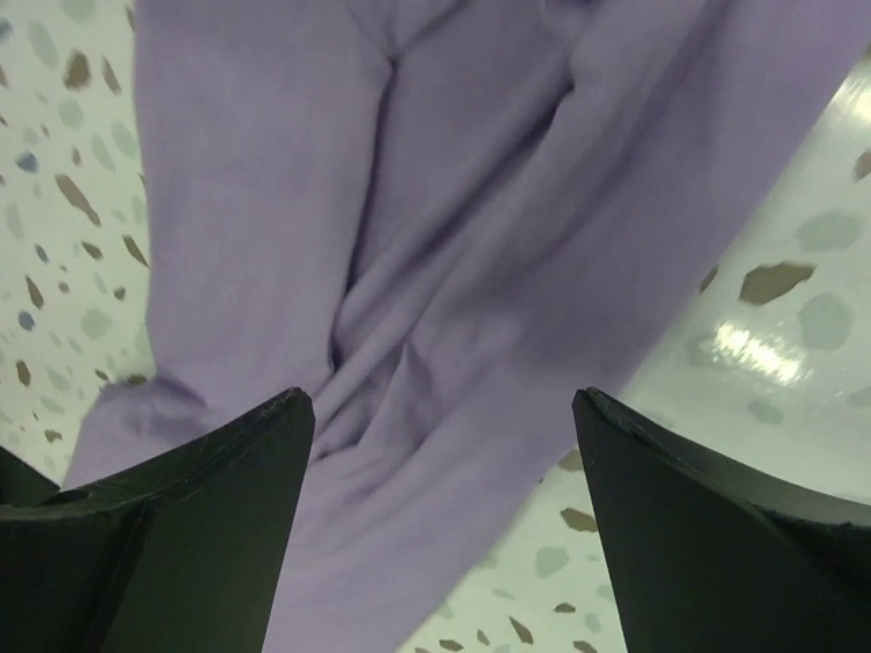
Question: what's the side-to-side gap from the fingers to the cloth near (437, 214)
Answer: Left by 0.2 centimeters

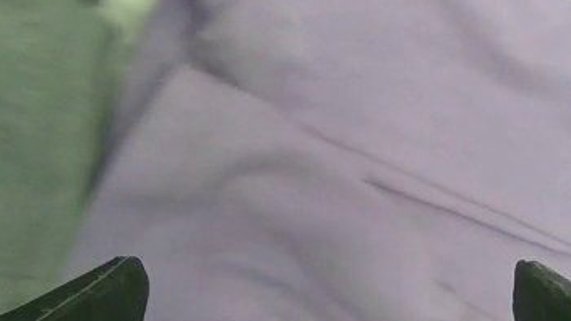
Question: what's the side-to-side gap from the fingers to the cloth near (369, 119)
Answer: Right by 1.1 centimeters

